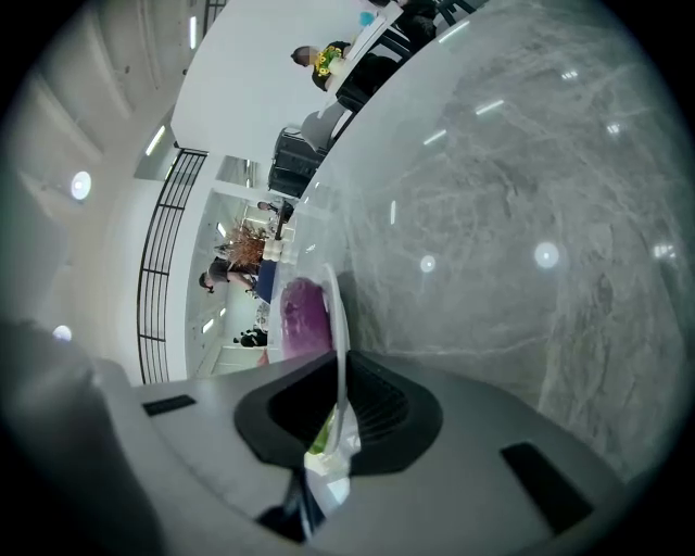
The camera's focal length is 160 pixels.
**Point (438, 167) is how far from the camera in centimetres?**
8.9 centimeters

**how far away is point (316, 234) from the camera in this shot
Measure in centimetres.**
29.3 centimeters

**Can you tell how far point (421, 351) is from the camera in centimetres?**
8.4 centimeters

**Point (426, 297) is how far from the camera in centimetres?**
8.9 centimeters

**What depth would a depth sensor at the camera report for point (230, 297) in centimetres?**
560.6 centimeters

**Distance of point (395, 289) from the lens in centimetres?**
11.0 centimeters

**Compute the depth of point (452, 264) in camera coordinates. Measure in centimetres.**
7.8 centimeters

